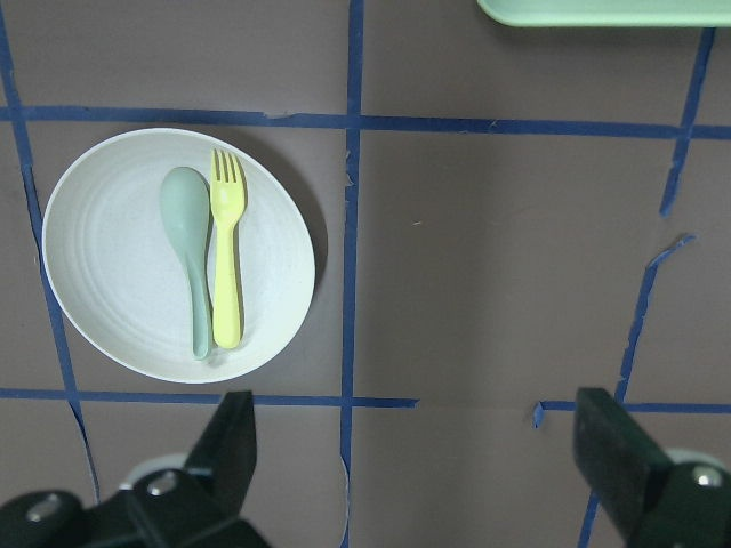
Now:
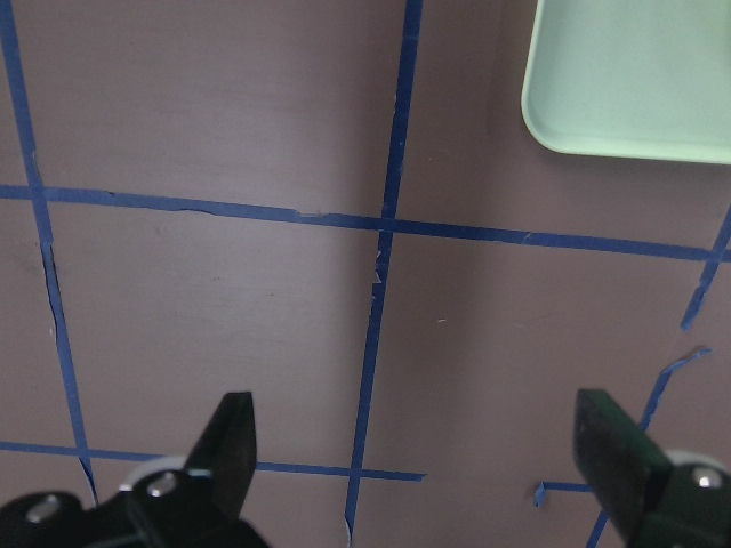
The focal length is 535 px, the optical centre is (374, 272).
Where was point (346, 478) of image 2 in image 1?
[338, 409]
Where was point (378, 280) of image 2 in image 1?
[350, 182]
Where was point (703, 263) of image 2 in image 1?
[673, 141]
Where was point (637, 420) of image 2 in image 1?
[630, 323]
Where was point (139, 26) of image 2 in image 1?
out of view
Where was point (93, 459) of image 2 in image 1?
[82, 402]
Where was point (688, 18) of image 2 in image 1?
out of view
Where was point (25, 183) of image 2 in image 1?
[5, 103]
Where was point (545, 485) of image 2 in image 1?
[543, 405]
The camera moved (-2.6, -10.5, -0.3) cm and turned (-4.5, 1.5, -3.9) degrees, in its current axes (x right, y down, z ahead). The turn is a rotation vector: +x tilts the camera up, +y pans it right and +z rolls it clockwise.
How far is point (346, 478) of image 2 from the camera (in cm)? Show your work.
In image 1: (338, 409)
Lens distortion: small
With the camera's turn undone = (338, 409) rotated by (4.5, -1.5, 3.9) degrees = (317, 362)
Disparity in y = 362 - 478 = -116 px
Pixels from centre = 362 - 272 = 90 px
Depth = (focal length · move down - pixels from centre · move ahead) / disparity = (535 · (-10.5) - 90 · (-0.3)) / (-116) = (-5617.5 - (-27)) / (-116) = -5590.5 / (-116) = 48.2 cm
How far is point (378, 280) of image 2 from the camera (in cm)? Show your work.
In image 1: (350, 182)
Lens distortion: small
With the camera's turn undone = (350, 182) rotated by (4.5, -1.5, 3.9) degrees = (343, 136)
Disparity in y = 136 - 280 = -144 px
Pixels from centre = 136 - 272 = -136 px
Depth = (focal length · move down - pixels from centre · move ahead) / disparity = (535 · (-10.5) - (-136) · (-0.3)) / (-144) = (-5617.5 - 40.8) / (-144) = -5658.3 / (-144) = 39.3 cm
